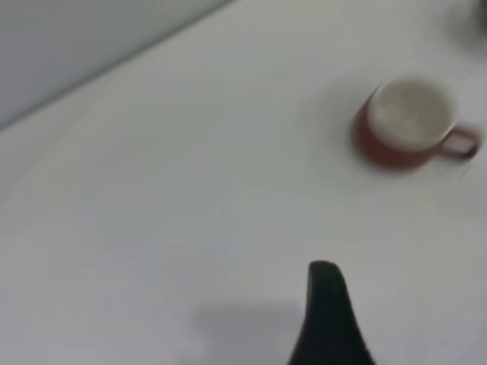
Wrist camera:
open gripper how much for the red cup seen at <405, 123>? In centimetres, please. 10.4 cm.
